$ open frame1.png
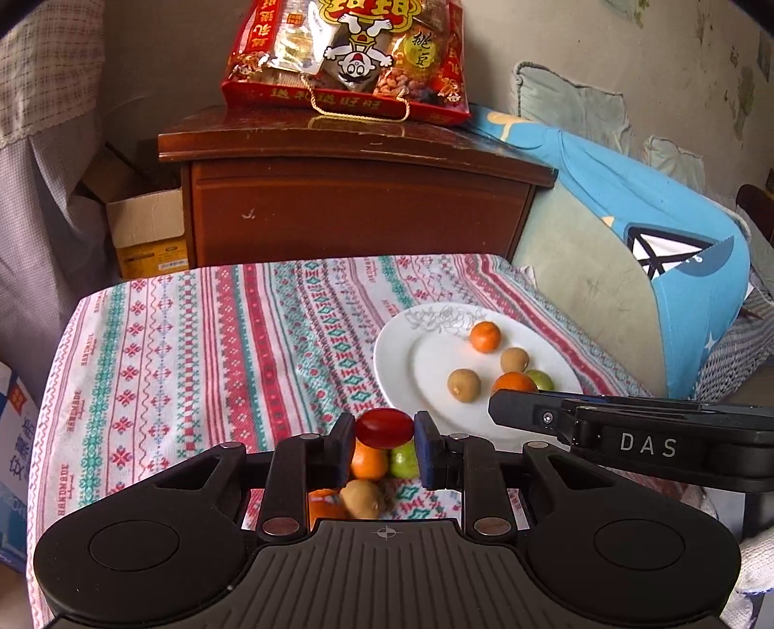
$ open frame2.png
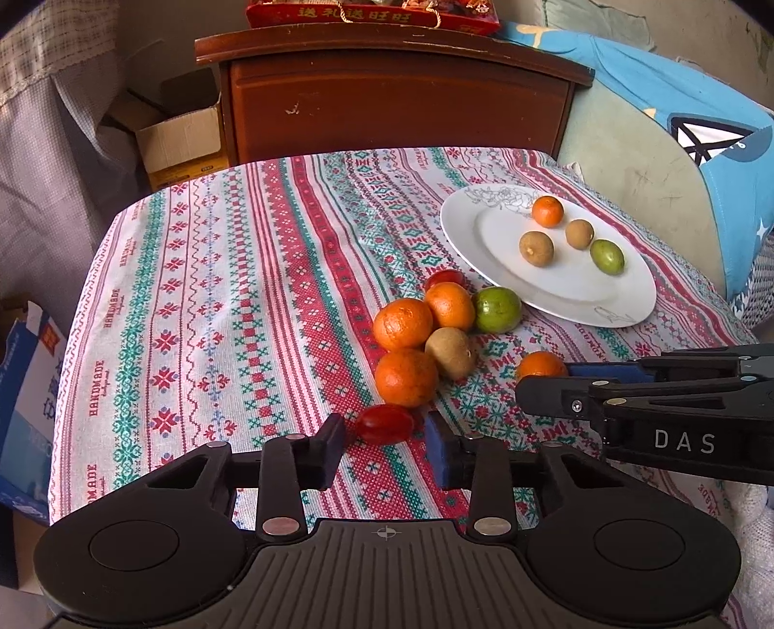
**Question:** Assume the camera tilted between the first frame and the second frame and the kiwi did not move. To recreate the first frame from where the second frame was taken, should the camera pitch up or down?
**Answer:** up

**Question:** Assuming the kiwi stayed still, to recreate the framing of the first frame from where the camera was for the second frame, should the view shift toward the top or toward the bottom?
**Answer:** toward the top

